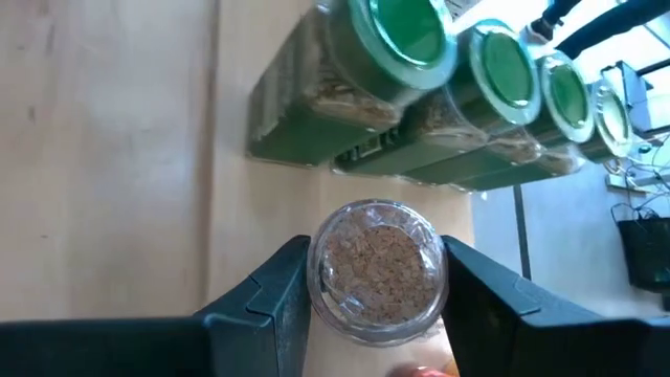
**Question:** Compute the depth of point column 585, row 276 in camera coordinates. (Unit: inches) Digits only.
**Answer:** 78.4

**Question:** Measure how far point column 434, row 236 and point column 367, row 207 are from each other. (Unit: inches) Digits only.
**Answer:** 0.8

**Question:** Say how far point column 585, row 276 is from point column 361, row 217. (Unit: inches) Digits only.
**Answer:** 96.1

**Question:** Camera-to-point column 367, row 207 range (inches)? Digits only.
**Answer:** 3.6

